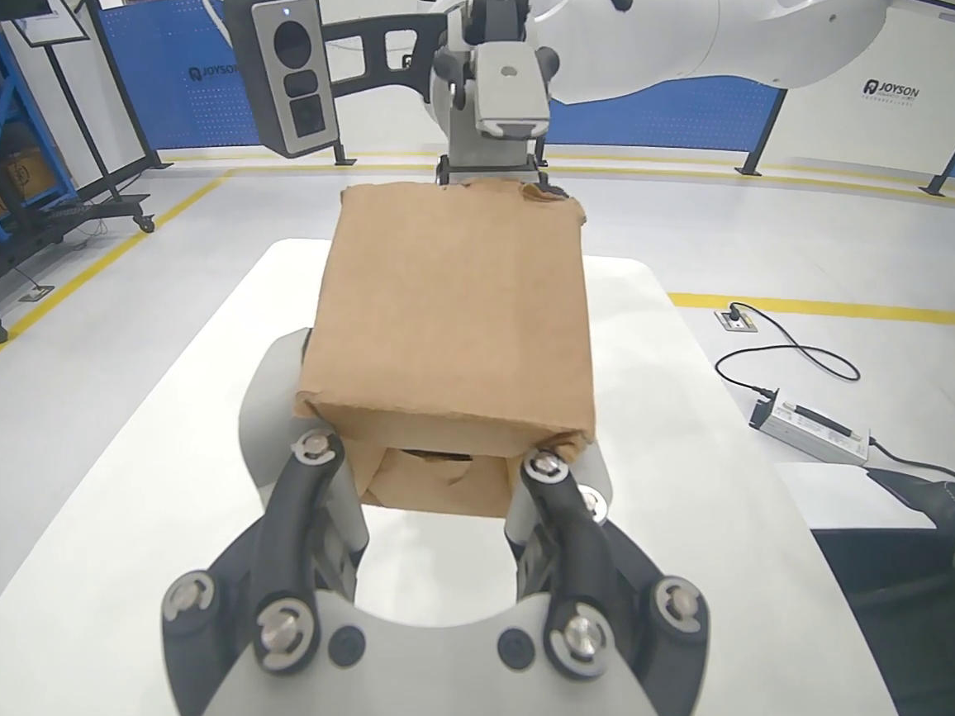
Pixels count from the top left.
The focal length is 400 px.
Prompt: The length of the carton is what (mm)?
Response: ~105 millimetres

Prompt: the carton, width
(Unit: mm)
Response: ~68 millimetres

